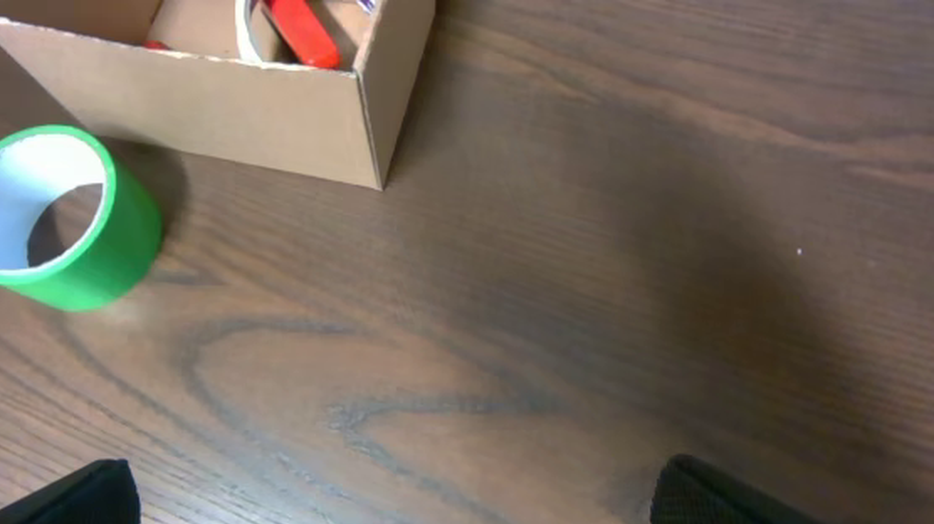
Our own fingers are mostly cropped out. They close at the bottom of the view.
[request] How far forward must the end effector still travel before its fingertips draw level with the green roll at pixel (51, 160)?
A) 23.4 centimetres B) 48.7 centimetres
[reply] A) 23.4 centimetres
[request] Please say whether the green roll lies to the right of the robot's hand.
A) Yes B) No
[reply] B) No
[request] How far do you have to raise or lower the gripper, in its own frame, to point straight at the green roll?
[reply] up by 1.7 centimetres
